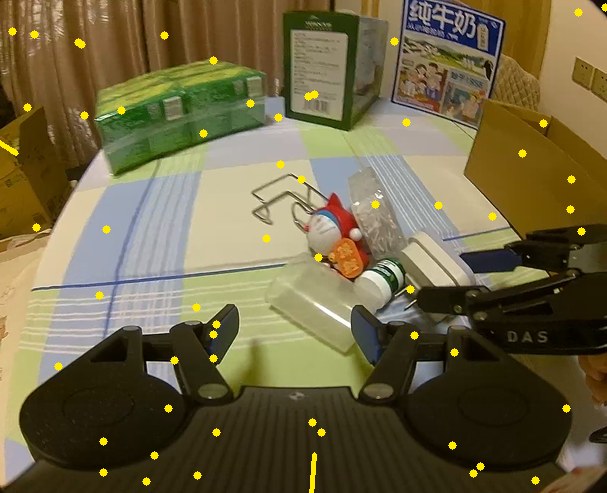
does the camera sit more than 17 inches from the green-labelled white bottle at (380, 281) nope
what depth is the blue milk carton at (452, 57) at about 17.3 inches
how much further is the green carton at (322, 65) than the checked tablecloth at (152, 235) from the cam about 4.4 inches
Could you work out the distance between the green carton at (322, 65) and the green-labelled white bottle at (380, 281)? about 14.1 inches
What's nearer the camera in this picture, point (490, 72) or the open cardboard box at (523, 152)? the open cardboard box at (523, 152)
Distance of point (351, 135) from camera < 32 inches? yep
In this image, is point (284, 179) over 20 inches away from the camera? nope
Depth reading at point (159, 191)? about 12.9 inches
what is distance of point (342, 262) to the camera about 8.8 inches
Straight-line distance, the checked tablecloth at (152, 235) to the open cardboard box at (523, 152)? about 17.4 inches
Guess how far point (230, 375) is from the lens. about 7.1 inches
